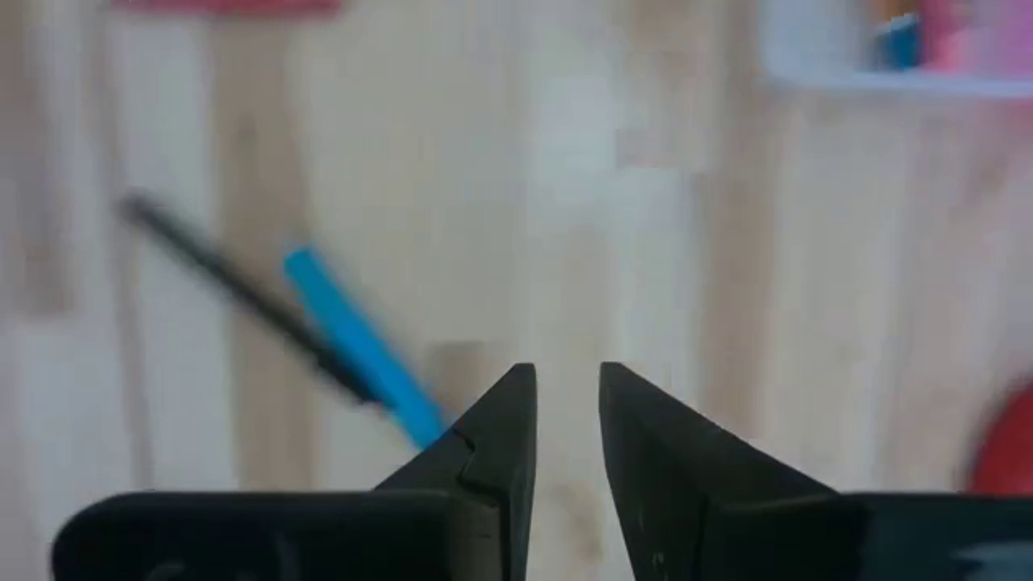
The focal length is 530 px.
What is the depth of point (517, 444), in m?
0.070
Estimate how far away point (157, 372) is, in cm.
23.2
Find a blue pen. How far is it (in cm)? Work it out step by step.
Location: (342, 321)
Edge pixels: (344, 361), (376, 336)
Span in the image = sqrt((376 - 344)^2 + (361 - 336)^2) = 41 px
Actual span: about 1.8 cm
Distance = focal length * actual span / span in the image = 530 * 1.8 / 41 = 23.3 cm
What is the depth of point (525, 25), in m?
0.226
